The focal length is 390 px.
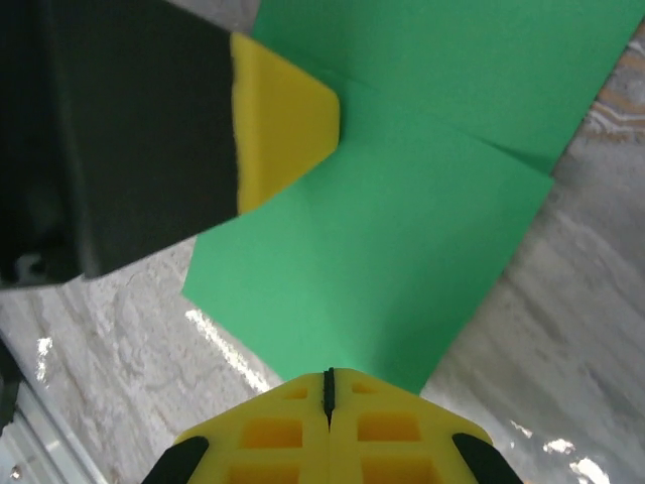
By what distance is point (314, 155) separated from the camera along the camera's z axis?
100mm

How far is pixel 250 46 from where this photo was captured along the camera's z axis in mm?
74

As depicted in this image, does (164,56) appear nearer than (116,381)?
Yes

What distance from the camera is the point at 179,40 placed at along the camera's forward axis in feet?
0.229

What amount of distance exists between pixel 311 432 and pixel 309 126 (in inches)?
2.63

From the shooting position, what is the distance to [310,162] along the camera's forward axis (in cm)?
9.9

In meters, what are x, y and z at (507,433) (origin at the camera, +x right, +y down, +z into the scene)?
(0.046, 0.048, 0.098)

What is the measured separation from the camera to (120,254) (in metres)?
0.078

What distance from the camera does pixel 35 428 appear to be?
0.837ft

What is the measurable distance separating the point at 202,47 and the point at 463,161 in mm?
63

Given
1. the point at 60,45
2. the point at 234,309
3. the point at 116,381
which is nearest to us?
the point at 60,45

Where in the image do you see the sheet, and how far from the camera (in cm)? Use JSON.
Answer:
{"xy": [403, 232], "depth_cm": 10.6}

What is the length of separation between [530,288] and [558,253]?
10mm

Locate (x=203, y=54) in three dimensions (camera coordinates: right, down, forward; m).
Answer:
(-0.022, -0.034, 0.072)

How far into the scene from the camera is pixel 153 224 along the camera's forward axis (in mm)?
79

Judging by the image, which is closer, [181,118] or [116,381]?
[181,118]

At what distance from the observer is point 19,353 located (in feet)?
0.832

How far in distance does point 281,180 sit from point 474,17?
0.058 m
